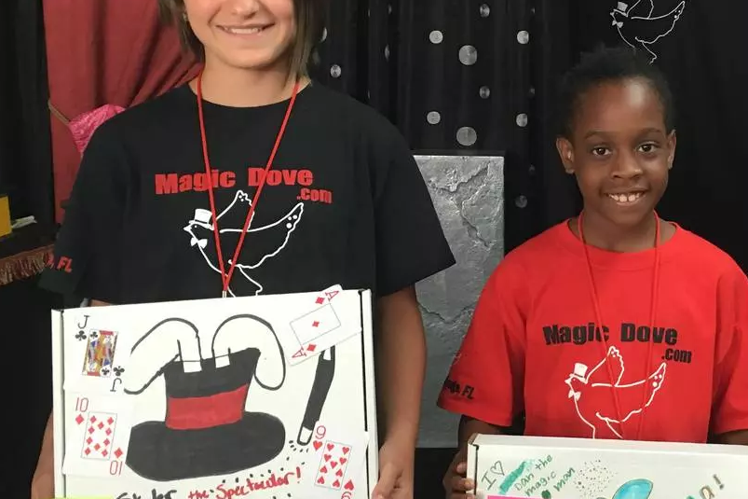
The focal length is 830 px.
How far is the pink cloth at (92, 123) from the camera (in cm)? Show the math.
Endpoints: (121, 106), (78, 152)
Actual size ~ 16.3 cm
Size in the image = sqrt((121 - 78)**2 + (152 - 106)**2) = 63 px
Depth = focal length * actual size / size in the image = 830 * 16.3 / 63 = 214.7 cm
